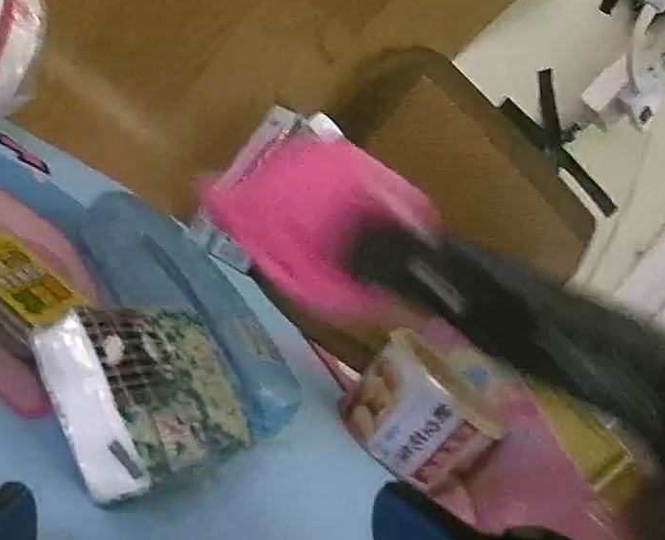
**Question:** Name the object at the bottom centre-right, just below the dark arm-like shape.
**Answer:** A round tub with a printed label

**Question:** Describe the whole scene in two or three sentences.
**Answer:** A tilted, partly blurred view shows a light blue surface with packaged goods and a translucent blue item on it, beside a pink area holding a round tub. A dark arm-like object reaches in from the right towards something bright pink near the middle. Behind are a brown box-like object, a wood-coloured floor and some white and black equipment.

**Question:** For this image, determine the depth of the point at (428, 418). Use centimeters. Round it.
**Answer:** Approximately 36 centimeters.

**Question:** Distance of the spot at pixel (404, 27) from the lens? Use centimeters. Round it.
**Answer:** The camera is 55 centimeters from the spot at pixel (404, 27).

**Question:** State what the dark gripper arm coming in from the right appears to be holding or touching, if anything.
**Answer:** A blurry bright pink object

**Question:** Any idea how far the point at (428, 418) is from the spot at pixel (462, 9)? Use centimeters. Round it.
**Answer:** They're about 36 centimeters apart.

